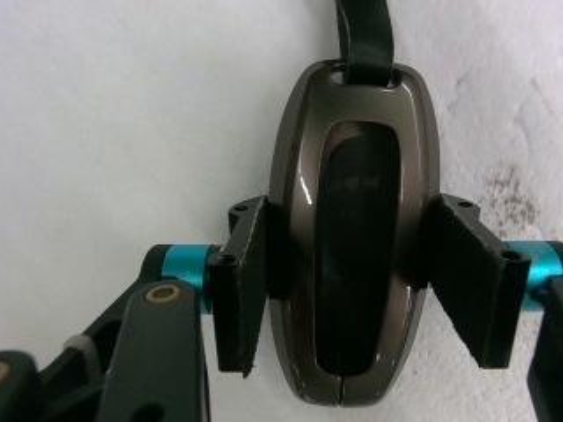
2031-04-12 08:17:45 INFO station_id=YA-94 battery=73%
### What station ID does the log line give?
The log line gives the station ID as YA-94.

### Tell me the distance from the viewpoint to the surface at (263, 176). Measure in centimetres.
Its depth is about 10.6 centimeters.

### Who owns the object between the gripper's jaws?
I can't tell who owns it from the photo.

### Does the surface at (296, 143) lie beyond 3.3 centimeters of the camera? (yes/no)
Yes.

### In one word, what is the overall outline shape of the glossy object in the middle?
Oval

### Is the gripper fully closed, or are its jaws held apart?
Its jaws are held apart, with an object between them.

